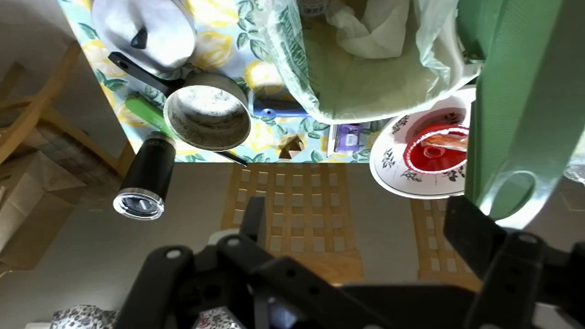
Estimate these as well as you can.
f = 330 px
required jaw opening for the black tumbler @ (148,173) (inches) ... 3
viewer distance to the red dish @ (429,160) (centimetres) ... 74
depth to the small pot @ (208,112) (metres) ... 0.69
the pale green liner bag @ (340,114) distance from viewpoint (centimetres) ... 42
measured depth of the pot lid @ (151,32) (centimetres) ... 53
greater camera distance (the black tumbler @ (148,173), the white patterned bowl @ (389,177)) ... white patterned bowl
